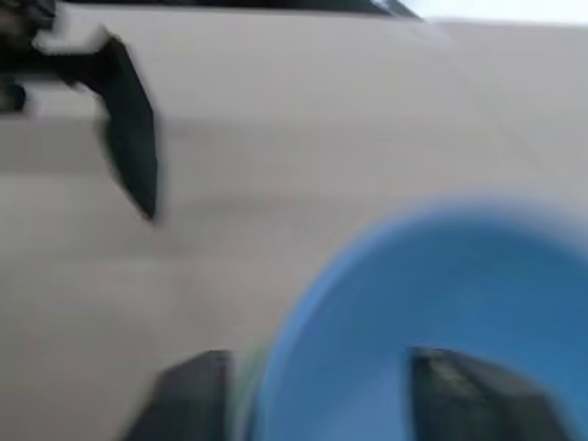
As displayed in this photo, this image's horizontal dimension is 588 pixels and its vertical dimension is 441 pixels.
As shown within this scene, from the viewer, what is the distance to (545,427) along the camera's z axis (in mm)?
72

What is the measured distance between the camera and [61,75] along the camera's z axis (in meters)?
0.272

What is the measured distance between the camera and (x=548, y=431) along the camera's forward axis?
71 millimetres

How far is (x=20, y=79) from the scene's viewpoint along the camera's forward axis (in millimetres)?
271

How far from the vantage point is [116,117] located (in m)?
0.276

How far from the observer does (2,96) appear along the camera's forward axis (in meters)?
0.272

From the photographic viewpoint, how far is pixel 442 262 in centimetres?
13.2

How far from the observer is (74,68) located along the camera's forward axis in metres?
0.274

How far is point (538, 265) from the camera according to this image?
0.462ft
